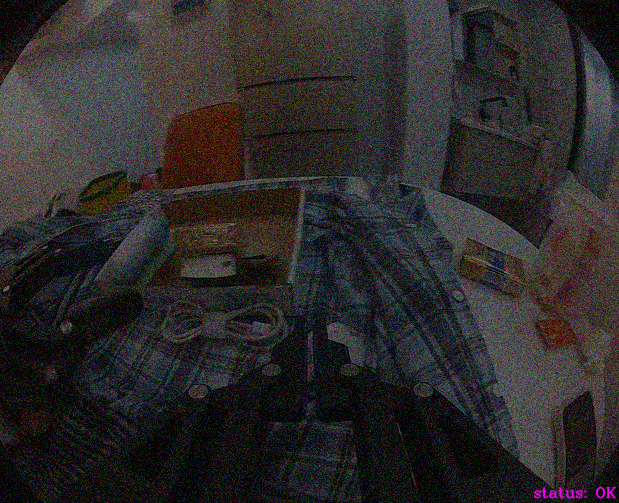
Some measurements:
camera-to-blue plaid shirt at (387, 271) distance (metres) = 0.20
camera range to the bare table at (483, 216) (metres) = 0.32
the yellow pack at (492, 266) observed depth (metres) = 0.20
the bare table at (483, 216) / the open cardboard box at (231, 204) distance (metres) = 0.41
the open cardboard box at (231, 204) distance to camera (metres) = 0.33
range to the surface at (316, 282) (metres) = 0.23
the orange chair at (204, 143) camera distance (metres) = 0.50
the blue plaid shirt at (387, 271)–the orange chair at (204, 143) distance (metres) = 0.54
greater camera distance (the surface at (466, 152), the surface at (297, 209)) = surface at (466, 152)
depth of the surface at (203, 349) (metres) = 0.18
